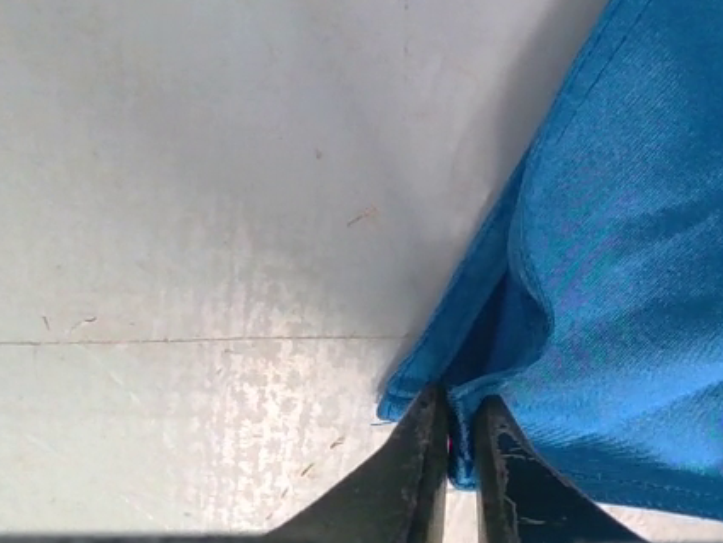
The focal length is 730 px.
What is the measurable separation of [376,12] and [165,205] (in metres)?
0.045

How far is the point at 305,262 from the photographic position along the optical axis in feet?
0.424

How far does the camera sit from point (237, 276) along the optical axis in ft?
0.427

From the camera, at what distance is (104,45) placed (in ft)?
0.344

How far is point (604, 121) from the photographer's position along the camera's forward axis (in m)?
0.114

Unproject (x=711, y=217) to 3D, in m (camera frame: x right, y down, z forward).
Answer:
(0.064, -0.010, 0.126)

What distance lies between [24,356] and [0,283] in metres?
0.017

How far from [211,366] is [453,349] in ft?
0.151

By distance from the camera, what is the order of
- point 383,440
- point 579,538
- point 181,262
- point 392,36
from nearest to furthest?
point 579,538, point 392,36, point 181,262, point 383,440

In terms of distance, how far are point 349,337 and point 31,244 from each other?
5.5cm

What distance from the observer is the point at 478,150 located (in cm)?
11.7

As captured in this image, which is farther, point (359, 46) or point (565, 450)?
point (565, 450)

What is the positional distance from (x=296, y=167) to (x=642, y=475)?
4.64 inches

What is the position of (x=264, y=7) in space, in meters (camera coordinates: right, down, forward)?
(-0.012, -0.035, 0.102)

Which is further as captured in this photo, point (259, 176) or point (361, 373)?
point (361, 373)

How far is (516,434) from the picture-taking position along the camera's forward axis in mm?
110

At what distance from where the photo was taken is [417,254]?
0.423 ft

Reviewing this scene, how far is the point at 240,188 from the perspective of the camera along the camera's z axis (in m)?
0.119

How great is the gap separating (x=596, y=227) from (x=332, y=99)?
0.165 ft

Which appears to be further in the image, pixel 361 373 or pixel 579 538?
pixel 361 373

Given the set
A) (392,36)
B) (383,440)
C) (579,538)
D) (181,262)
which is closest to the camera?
(579,538)

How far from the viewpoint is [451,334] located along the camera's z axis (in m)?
0.139

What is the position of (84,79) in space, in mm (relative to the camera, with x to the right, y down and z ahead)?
(-37, -26, 107)
